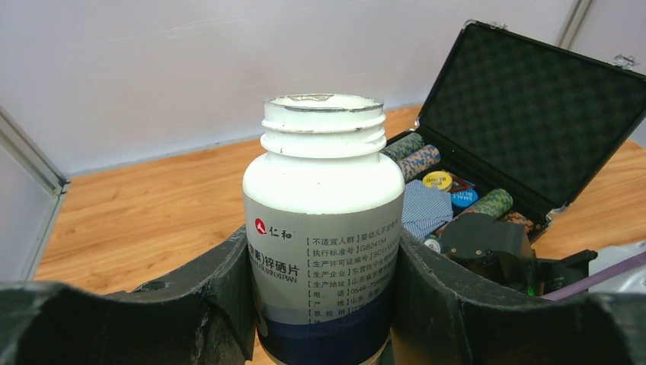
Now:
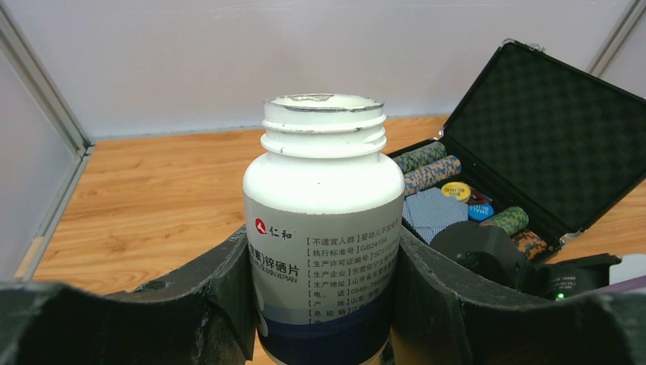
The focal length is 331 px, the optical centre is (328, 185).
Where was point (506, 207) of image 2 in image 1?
[490, 191]
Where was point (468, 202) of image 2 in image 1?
[451, 190]
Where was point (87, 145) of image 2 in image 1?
[62, 183]
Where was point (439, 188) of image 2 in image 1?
[421, 180]
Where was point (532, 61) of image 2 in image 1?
[496, 39]
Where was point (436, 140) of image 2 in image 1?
[413, 131]
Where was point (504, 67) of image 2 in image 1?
[469, 49]
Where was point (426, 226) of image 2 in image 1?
[410, 220]
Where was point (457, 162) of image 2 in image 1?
[435, 151]
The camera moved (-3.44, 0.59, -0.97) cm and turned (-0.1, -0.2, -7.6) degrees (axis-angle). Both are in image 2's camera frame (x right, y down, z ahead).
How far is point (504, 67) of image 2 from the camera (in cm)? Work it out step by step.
In image 1: (469, 49)
Lens distortion: small
With the camera's turn undone = (469, 49) rotated by (0.1, 0.2, 7.6) degrees = (487, 68)
Disparity in x = 487 - 504 = -17 px
Pixels from centre = 487 - 328 = 159 px
Depth = (focal length * move right - pixels from centre * move ahead) / disparity = (331 * (-3.44) - 159 * (-0.97)) / (-17) = (-1138.64 - (-154.23)) / (-17) = -984.41 / (-17) = 57.9 cm
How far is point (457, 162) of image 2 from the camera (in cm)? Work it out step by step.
In image 1: (435, 151)
Lens distortion: small
With the camera's turn undone = (435, 151) rotated by (0.1, 0.2, 7.6) degrees = (440, 165)
Disparity in x = 440 - 457 = -17 px
Pixels from centre = 440 - 328 = 112 px
Depth = (focal length * move right - pixels from centre * move ahead) / disparity = (331 * (-3.44) - 112 * (-0.97)) / (-17) = (-1138.64 - (-108.64)) / (-17) = -1030 / (-17) = 60.6 cm
